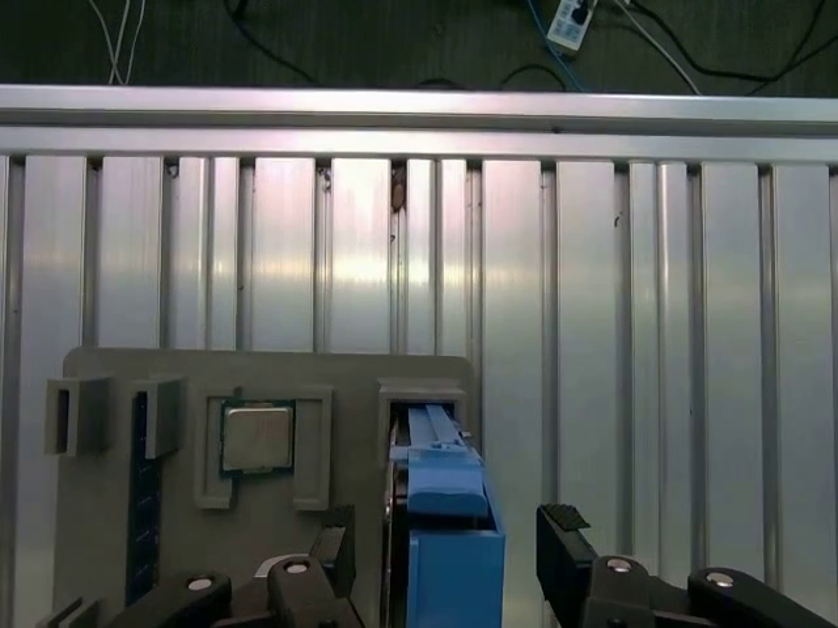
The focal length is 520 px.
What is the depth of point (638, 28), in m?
1.16
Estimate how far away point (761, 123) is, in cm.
28.1
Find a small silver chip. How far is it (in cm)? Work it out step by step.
Pixel: (257, 431)
Endpoints: (223, 439), (291, 439)
Size in the image = 291 - 223 = 68 px
Real size ≈ 3.2 cm
Distance from the camera = focal length · real size / size in the image = 520 · 3.2 / 68 = 24.5 cm
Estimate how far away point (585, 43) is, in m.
1.15
